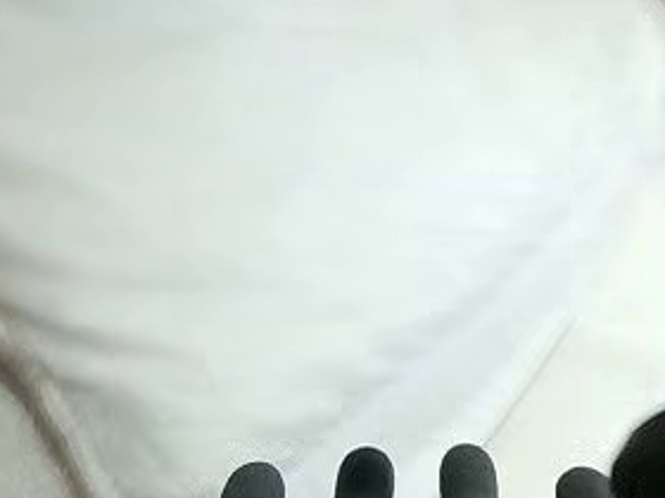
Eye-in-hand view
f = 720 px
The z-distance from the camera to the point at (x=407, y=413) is 32.0 centimetres.
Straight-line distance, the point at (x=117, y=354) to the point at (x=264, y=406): 6.6 centimetres.
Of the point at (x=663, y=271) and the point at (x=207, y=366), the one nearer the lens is the point at (x=207, y=366).
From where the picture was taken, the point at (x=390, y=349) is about 33.1 centimetres away.
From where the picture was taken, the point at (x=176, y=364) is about 31.7 centimetres away.
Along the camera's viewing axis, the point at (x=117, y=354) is 31.9 centimetres out.
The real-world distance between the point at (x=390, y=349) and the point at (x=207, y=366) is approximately 8.1 centimetres.
